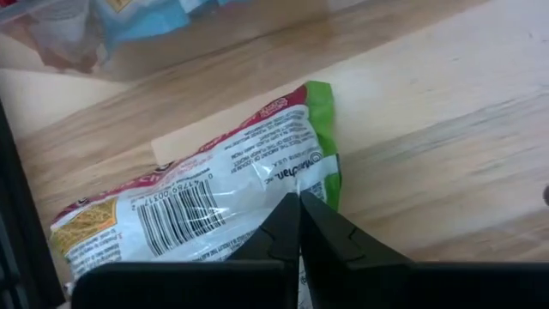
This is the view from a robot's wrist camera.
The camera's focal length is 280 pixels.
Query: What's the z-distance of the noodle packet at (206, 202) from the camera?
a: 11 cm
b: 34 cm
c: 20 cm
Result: a
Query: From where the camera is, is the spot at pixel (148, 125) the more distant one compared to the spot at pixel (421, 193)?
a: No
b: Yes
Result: b
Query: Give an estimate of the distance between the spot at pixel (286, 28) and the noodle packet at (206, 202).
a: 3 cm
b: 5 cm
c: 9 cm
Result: c
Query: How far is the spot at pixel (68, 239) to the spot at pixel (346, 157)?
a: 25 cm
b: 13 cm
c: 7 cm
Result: b
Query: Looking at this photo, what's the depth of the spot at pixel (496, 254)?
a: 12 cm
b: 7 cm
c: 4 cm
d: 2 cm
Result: a
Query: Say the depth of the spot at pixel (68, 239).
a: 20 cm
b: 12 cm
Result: b
